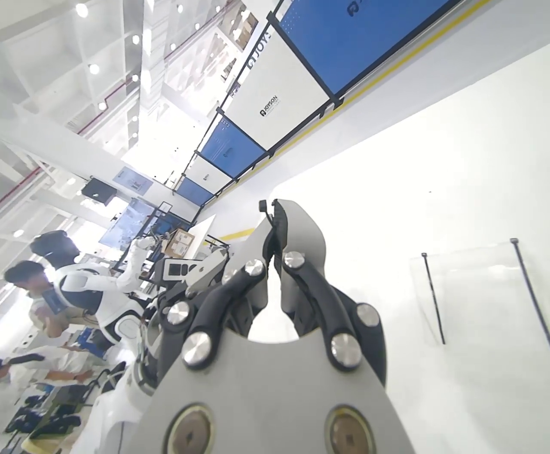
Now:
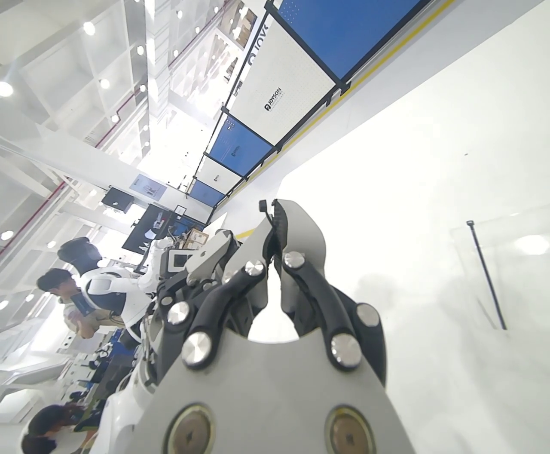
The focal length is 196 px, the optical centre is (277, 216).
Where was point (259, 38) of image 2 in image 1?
[260, 43]
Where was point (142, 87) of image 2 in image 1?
[135, 76]
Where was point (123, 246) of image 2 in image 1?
[100, 241]
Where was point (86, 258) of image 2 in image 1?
[62, 252]
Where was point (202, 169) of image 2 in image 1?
[192, 166]
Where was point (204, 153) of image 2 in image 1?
[195, 151]
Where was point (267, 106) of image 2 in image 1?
[262, 112]
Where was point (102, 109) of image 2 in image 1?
[89, 95]
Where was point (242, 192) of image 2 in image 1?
[231, 194]
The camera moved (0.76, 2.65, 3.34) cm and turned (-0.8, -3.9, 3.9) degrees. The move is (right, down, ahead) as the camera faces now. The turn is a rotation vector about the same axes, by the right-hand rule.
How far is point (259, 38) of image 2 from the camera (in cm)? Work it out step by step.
Match in image 1: (260, 43)
Lens distortion: small
Without the rotation = (260, 43) rotated by (0.8, 3.9, -3.9) degrees = (261, 40)
Parallax in x = 261 − 259 = 2 px, too small to triangulate
Depth ≈ 196.3 cm
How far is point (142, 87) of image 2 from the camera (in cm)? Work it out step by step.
Match in image 1: (135, 76)
Lens distortion: too large to triangulate
Depth ≈ 463.3 cm
